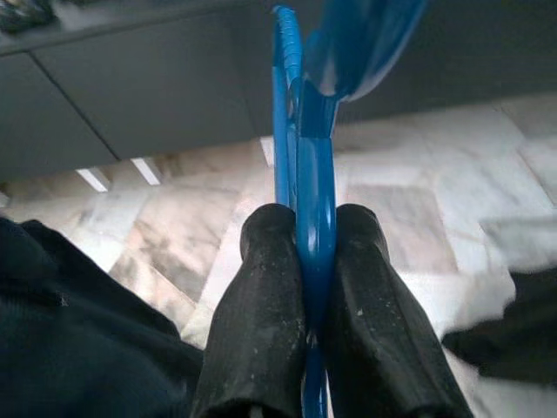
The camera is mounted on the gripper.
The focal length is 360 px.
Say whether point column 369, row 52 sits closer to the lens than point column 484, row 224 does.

Yes.

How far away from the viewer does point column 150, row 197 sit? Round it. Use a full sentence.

Seen from the camera, point column 150, row 197 lies at a depth of 109 centimeters.

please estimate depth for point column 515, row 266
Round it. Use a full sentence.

Point column 515, row 266 has a depth from the camera of 77 centimeters.

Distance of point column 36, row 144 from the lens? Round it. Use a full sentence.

In camera coordinates, point column 36, row 144 has a depth of 86 centimeters.

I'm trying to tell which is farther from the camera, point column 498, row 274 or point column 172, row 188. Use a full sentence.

Between point column 498, row 274 and point column 172, row 188, the more distant from the lens is point column 172, row 188.

